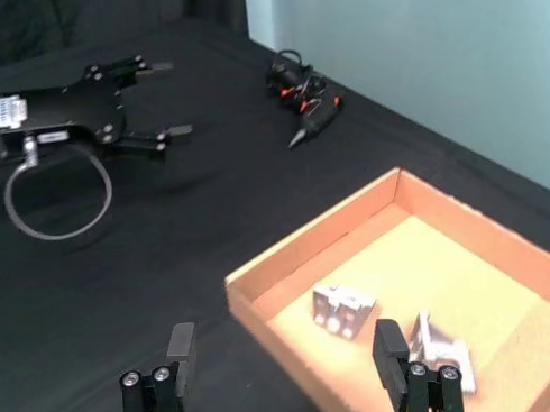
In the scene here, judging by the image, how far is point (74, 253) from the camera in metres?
0.385

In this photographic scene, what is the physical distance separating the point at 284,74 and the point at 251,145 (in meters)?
0.114

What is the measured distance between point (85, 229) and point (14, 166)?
6.92 inches

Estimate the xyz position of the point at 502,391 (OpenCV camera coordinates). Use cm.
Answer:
(15.1, 12.3, 30.6)

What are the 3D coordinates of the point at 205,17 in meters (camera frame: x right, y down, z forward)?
(-0.155, -0.424, 0.966)

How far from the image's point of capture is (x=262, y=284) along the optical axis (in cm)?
35.0

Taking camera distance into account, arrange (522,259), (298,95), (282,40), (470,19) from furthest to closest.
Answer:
(282,40)
(470,19)
(298,95)
(522,259)

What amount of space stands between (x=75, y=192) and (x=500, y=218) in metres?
0.419

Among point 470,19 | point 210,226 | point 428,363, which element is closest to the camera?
point 428,363

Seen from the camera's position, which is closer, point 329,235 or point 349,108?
point 329,235

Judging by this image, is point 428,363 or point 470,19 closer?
point 428,363

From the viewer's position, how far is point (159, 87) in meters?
0.617

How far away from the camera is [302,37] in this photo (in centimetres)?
106.0

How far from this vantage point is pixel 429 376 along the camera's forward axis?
0.465 ft

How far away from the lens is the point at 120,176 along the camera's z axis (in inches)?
18.29

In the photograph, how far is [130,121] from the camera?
549mm

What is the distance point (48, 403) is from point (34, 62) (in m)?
0.581

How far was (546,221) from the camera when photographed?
42.7cm

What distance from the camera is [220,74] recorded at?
25.28 inches

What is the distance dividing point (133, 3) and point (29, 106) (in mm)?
598

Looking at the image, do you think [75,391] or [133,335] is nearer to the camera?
[75,391]

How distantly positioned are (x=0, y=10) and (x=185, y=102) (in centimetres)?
42.3

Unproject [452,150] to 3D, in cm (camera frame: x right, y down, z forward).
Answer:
(20.0, -6.2, 50.6)
